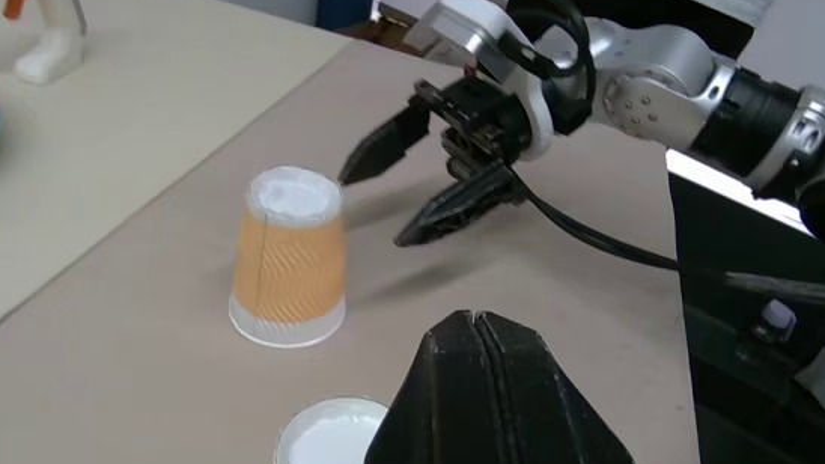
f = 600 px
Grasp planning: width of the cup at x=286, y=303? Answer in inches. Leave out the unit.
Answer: 2.3
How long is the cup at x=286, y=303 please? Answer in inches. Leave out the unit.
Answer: 4.0
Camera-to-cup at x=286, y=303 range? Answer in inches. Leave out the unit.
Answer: 13.0
